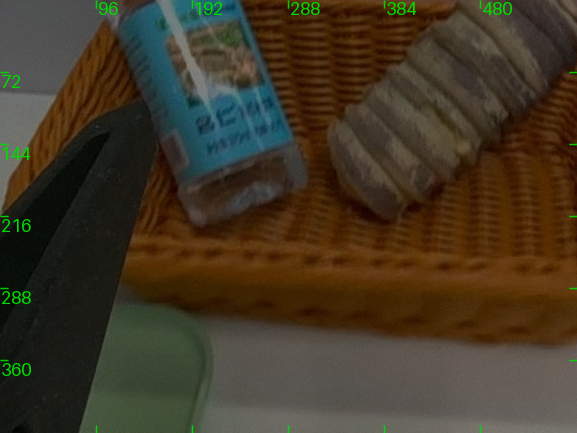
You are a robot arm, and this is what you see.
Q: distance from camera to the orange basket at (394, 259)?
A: 11.4 inches
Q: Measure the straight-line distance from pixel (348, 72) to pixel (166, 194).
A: 4.8 inches
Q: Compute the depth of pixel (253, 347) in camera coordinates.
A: 14.8 inches
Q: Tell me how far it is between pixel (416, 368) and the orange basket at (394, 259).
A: 3.7 inches
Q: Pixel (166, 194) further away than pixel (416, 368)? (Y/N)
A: Y
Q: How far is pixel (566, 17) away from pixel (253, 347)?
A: 8.8 inches
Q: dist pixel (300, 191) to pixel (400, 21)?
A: 4.2 inches
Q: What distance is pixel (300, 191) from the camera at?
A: 16.8 inches
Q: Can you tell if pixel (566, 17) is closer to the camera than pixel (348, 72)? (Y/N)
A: Y
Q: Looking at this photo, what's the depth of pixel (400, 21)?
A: 16.2 inches
